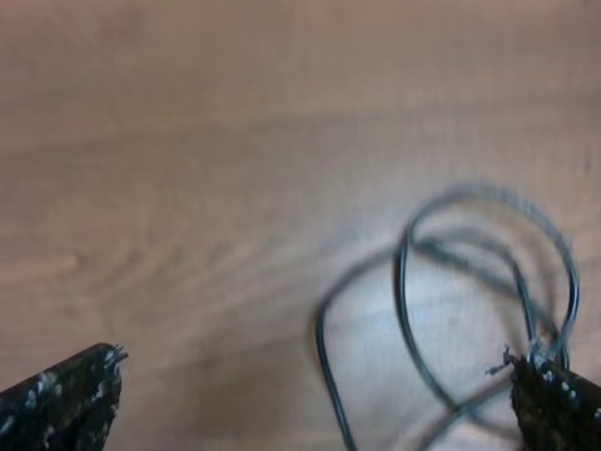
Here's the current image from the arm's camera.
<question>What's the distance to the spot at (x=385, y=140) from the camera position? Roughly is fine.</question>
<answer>0.29 m or so.</answer>
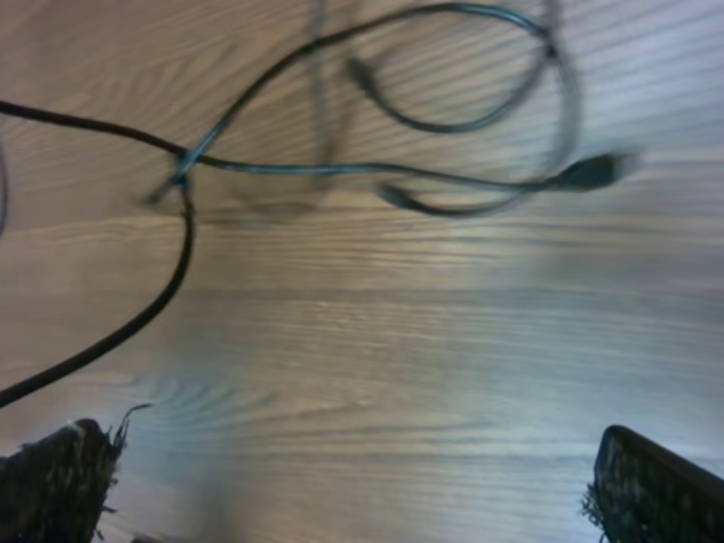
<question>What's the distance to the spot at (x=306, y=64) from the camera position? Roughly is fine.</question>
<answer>0.34 m or so.</answer>
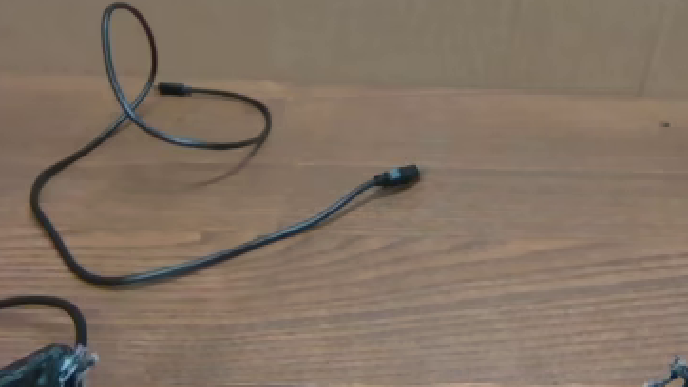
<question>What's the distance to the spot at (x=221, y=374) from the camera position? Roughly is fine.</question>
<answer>0.31 m or so.</answer>
